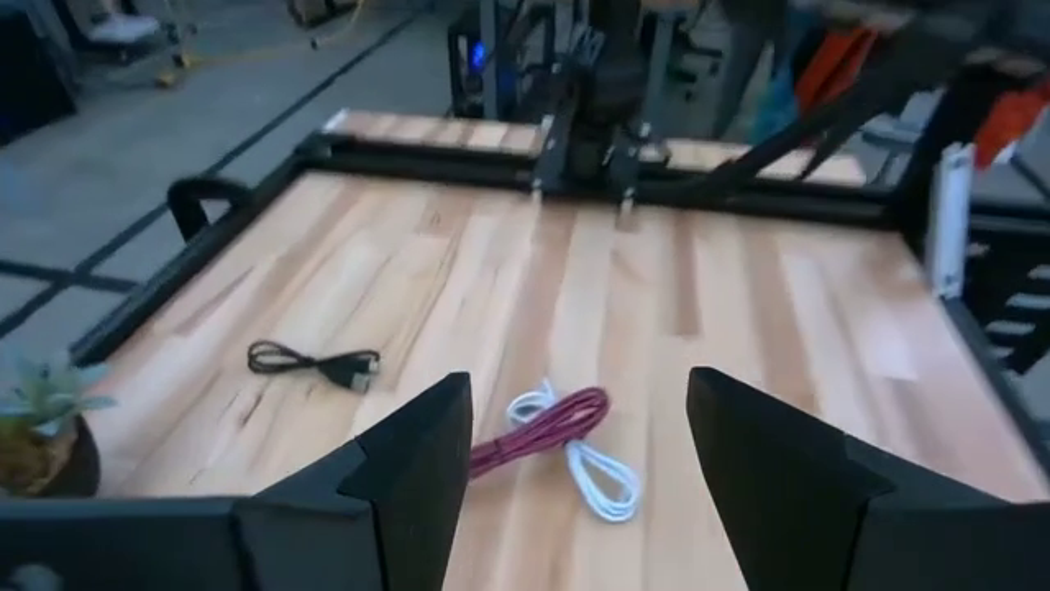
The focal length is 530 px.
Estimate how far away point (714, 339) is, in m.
0.469
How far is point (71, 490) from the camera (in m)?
0.308
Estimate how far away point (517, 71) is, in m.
2.411
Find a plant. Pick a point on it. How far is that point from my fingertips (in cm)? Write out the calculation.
Where the fingertips would meet: at (579, 393), depth ≈ 11.0 cm
Plant: at (45, 401), depth ≈ 29.7 cm
Ahead = object depth - fingertip depth = 29.7 - 11.0 = 18.7 cm
Right of the fingertips ≈ -28.5 cm
Down from the fingertips ≈ 3.8 cm
Straight-line distance = sqrt(ahead^2 + right^2 + down^2) = sqrt(18.7^2 + (-28.5)^2 + 3.8^2) = 34.3 cm
